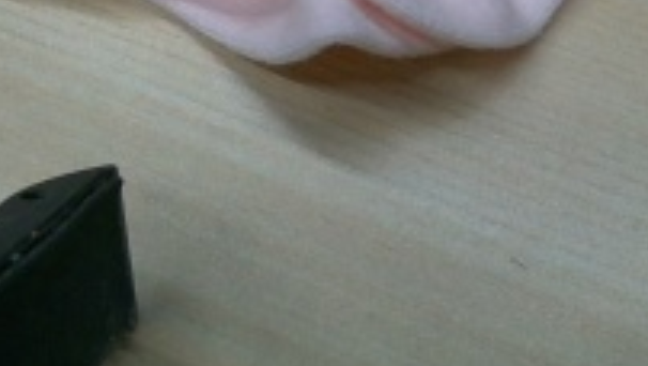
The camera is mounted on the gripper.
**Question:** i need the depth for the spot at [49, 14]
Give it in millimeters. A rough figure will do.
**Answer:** About 126 mm.

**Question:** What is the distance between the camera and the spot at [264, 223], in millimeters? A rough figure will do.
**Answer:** About 108 mm.

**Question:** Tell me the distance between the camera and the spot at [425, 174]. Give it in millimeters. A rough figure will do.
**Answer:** About 106 mm.

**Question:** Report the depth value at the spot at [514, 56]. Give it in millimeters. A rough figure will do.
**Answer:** About 116 mm.

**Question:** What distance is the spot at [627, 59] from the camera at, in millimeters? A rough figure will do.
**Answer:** About 111 mm.

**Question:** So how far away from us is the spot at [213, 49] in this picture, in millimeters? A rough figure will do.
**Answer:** About 123 mm.

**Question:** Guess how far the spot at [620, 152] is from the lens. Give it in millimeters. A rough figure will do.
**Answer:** About 104 mm.

